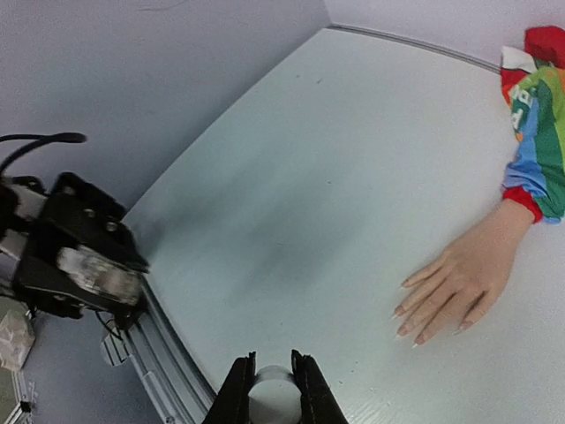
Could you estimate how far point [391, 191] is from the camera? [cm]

~40.2 centimeters.

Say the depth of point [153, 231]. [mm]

~559 millimeters.

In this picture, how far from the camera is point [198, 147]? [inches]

~24.8 inches.

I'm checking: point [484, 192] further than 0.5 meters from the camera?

No.

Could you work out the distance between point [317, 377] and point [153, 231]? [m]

~0.543 meters.

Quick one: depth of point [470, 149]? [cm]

~37.8 centimeters.

